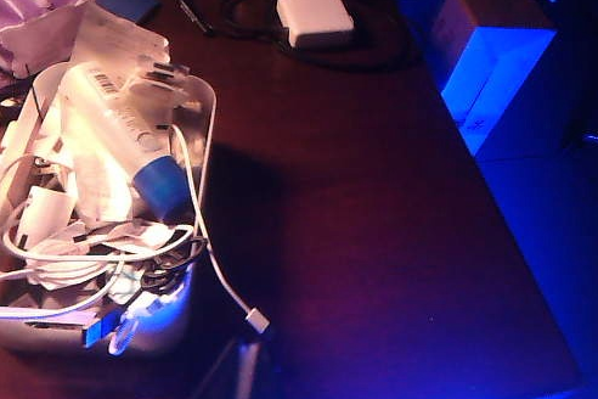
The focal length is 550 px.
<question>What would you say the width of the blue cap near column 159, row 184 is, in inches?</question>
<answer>1.4 in</answer>
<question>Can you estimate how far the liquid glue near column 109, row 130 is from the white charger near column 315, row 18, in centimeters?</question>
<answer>30.8 cm</answer>
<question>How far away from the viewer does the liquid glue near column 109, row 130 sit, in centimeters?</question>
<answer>44.5 cm</answer>
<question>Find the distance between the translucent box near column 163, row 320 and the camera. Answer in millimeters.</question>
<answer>373 mm</answer>
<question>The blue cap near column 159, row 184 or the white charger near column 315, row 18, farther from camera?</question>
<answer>the white charger</answer>
